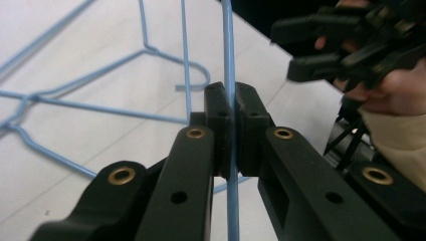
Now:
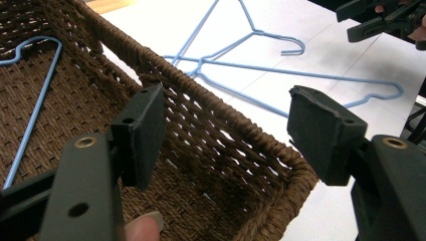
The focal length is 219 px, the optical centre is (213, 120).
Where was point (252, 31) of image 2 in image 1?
[143, 48]
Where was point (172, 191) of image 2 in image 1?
out of view
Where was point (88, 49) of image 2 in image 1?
out of view
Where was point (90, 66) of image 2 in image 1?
out of view
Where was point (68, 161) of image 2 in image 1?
on the gripper
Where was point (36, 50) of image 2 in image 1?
out of view
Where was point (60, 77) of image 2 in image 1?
out of view
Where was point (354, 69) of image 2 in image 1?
hidden
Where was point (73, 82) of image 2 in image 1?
out of view
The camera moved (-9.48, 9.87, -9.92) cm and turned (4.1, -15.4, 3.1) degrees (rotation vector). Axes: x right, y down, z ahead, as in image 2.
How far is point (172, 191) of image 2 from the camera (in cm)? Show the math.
In image 1: out of view, so can't triangulate
Depth ≈ 21.2 cm
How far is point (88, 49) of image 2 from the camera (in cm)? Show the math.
In image 1: out of view, so can't triangulate
Depth ≈ 24.5 cm
